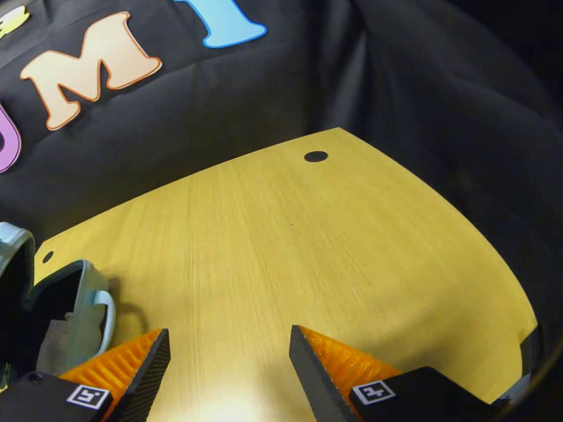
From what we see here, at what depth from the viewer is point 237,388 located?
204 mm

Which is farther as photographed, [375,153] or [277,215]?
[375,153]

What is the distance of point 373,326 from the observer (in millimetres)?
240

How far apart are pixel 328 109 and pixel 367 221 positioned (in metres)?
0.452

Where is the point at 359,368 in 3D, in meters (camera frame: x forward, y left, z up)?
(0.090, -0.043, -0.081)

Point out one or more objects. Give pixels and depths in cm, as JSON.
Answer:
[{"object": "yellow wooden table", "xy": [320, 258], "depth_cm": 33.7}]

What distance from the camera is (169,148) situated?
0.590m

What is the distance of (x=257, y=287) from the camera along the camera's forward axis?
31.7 centimetres

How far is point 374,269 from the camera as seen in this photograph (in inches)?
11.87

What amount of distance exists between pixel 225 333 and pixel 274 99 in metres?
0.611

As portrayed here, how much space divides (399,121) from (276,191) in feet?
1.872

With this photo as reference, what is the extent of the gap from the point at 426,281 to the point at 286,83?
59.3 cm

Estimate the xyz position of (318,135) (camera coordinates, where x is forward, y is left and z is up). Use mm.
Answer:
(659, -113, 241)

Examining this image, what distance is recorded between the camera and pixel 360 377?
3.23 inches

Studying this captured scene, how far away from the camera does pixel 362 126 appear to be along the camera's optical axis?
2.359 ft

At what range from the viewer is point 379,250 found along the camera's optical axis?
1.062 ft

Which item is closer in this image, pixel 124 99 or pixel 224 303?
pixel 224 303

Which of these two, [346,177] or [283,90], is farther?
[283,90]
